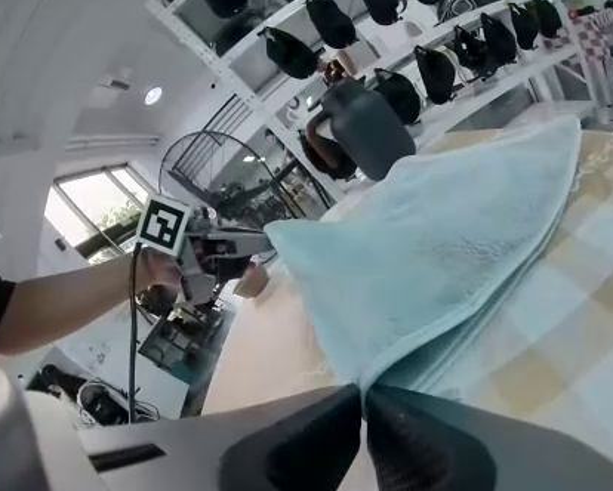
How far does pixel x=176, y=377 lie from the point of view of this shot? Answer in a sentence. The camera is separated from pixel x=176, y=377 by 2.38 m.
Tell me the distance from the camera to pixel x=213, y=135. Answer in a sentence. Measured from the camera, pixel x=213, y=135 is 6.13 m away.
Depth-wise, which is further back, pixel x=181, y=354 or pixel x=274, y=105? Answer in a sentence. From the camera's viewpoint, the farther of pixel x=181, y=354 and pixel x=274, y=105 is pixel x=274, y=105.
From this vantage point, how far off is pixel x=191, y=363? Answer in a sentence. Judging by eye, pixel x=191, y=363 is 2.78 m from the camera.
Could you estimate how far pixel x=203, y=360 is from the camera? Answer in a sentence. Pixel x=203, y=360 is at a depth of 2.81 m.
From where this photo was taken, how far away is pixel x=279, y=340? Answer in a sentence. Measured from the camera, pixel x=279, y=340 is 0.30 m away.
